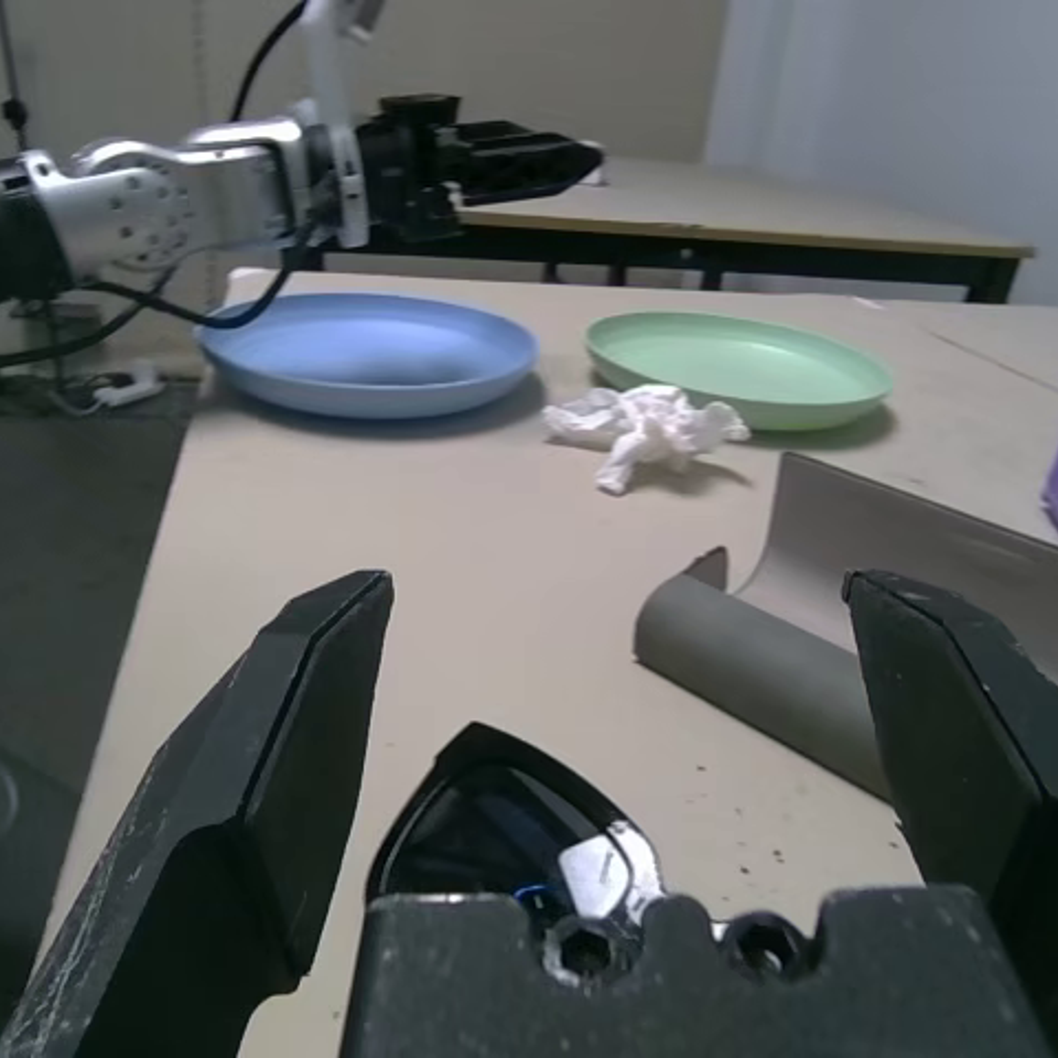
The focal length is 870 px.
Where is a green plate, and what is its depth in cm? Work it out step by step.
Pixel: (792, 380)
Edge pixels: (588, 345), (884, 397)
Size in pixels = √((884 − 588)² + (397 − 345)²) = 301 px
Real size ≈ 18.2 cm
Distance from the camera = focal length × real size / size in pixels = 870 × 18.2 / 301 = 52.6 cm
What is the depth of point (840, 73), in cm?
219.0
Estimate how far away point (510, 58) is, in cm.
226.2
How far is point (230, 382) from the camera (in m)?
0.445
